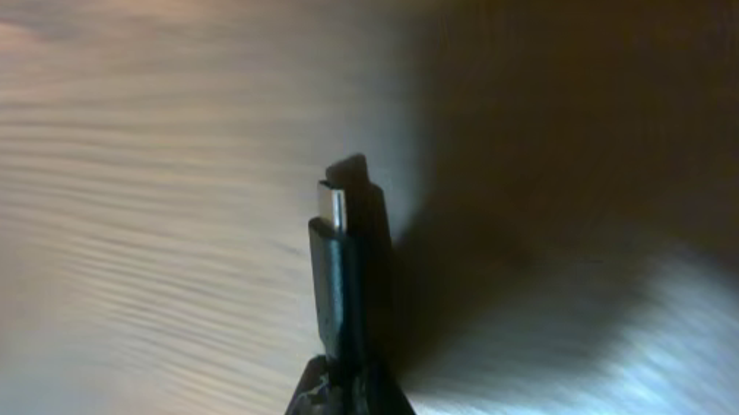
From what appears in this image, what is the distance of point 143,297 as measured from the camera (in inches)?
4.64

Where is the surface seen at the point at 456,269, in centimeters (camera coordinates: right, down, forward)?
(1.4, 1.0, 7.7)

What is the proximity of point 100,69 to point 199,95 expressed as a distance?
24mm

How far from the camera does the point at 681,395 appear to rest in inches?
2.82

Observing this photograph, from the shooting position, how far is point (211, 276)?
0.338 ft

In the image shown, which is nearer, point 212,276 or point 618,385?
point 618,385

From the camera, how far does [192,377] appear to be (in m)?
0.126

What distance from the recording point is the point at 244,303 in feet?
0.336

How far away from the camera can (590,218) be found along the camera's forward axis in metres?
0.065

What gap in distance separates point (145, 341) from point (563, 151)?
11.8cm

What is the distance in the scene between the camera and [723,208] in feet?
0.192

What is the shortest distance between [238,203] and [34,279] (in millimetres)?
96

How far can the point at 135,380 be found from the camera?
0.463ft

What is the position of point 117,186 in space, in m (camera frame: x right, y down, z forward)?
(-0.056, -0.005, 0.102)

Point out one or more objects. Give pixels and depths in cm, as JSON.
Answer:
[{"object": "charger", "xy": [341, 269], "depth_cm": 7.9}]

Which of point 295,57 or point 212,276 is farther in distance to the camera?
point 212,276

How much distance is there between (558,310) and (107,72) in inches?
3.56

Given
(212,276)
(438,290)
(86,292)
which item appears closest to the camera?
(438,290)
